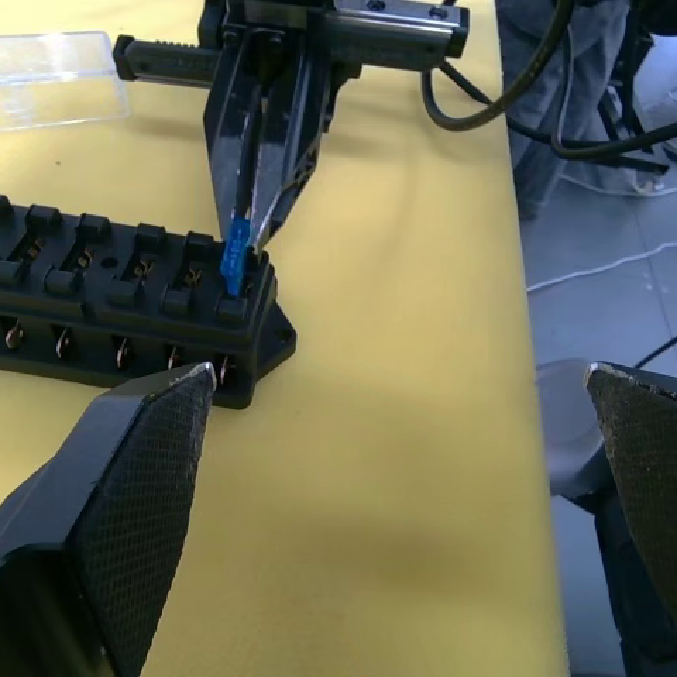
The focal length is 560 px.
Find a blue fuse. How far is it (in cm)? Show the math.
Pixel: (237, 246)
Endpoints: (228, 293), (239, 218)
Size in the image = sqrt((239 - 228)^2 + (293 - 218)^2) = 76 px
Real size: about 2.2 cm
Depth = focal length * real size / size in the image = 560 * 2.2 / 76 = 16.2 cm
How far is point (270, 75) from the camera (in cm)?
17.5
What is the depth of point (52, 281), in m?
0.149
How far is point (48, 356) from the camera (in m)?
0.163
